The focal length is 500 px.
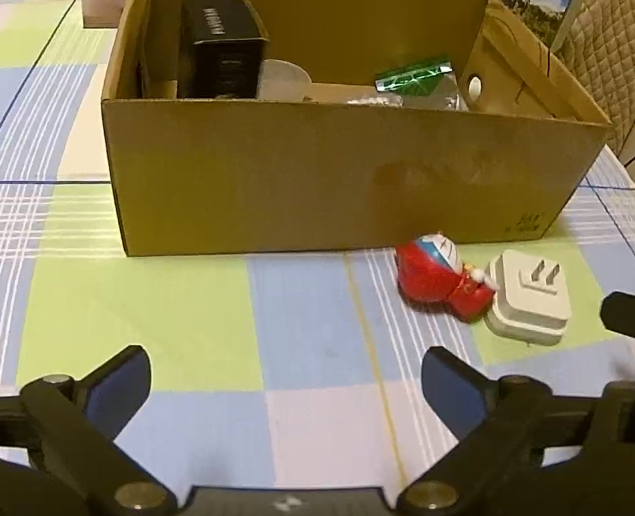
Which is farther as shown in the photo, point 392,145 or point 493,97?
point 493,97

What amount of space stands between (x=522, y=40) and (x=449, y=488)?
42.4cm

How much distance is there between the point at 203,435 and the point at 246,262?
0.123 metres

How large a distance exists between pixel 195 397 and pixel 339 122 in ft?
0.558

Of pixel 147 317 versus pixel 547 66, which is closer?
pixel 147 317

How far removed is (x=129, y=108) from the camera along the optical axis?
0.222 metres

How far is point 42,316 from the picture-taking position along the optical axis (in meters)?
0.275

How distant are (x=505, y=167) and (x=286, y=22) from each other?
23.6 centimetres

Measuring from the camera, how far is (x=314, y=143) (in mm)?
264

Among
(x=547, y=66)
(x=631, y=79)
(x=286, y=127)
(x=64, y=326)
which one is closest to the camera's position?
(x=286, y=127)

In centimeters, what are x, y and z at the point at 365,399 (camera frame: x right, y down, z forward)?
(2.9, 8.4, 28.6)

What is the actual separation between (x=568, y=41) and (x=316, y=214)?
0.716 metres

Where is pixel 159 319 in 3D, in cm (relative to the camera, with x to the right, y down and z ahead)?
(-9.6, 3.8, 29.2)

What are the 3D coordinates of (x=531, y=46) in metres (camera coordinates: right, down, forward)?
(0.189, -0.181, 0.376)

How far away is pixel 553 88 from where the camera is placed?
1.168 ft

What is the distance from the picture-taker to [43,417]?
0.078 m

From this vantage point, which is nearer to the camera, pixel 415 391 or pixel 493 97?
pixel 415 391

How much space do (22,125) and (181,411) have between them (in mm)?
297

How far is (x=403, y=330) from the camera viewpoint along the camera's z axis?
321 mm

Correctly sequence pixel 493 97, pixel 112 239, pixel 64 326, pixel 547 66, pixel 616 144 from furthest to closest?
1. pixel 616 144
2. pixel 493 97
3. pixel 547 66
4. pixel 112 239
5. pixel 64 326

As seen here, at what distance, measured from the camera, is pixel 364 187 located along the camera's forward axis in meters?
0.300

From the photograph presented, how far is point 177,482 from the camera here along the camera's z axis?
233 millimetres

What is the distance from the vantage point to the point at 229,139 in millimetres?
250
